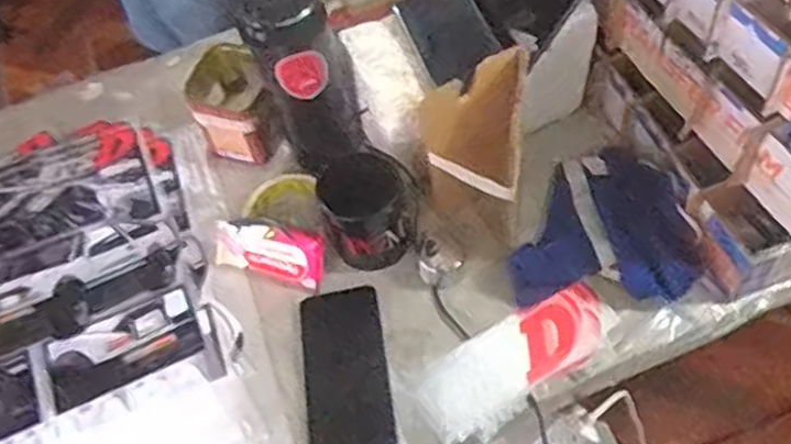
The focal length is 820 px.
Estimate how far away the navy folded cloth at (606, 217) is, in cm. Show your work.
Opposite edges: (507, 261), (704, 261)
Real size ≈ 19.3 cm
Apparent size = 704 − 507 = 197 px
Distance from the camera = focal length × real size / apparent size = 820 × 19.3 / 197 = 80.3 cm
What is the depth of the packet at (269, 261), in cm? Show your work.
Opposite edges: (215, 236), (324, 265)
Real size ≈ 11.1 cm
Apparent size = √((324 − 215)² + (265 − 236)²) = 113 px
Distance from the camera = focal length × real size / apparent size = 820 × 11.1 / 113 = 80.5 cm
